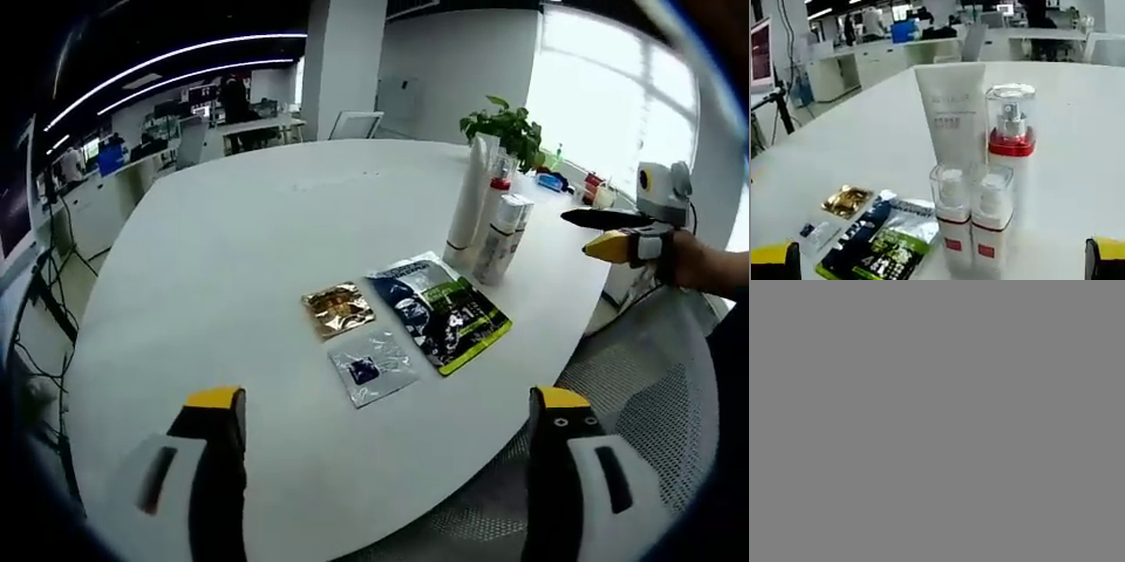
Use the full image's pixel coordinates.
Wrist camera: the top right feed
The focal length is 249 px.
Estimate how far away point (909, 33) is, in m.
2.711
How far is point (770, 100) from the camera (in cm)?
65.4
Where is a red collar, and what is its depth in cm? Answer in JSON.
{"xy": [1011, 148], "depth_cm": 19.0}
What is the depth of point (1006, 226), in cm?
17.4
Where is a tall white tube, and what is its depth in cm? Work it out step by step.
Position in the image: (952, 118)
Endpoints: (925, 116), (983, 116)
Size in the image = 983 - 925 = 58 px
Actual size ≈ 4.9 cm
Depth = focal length * actual size / size in the image = 249 * 4.9 / 58 = 21.0 cm
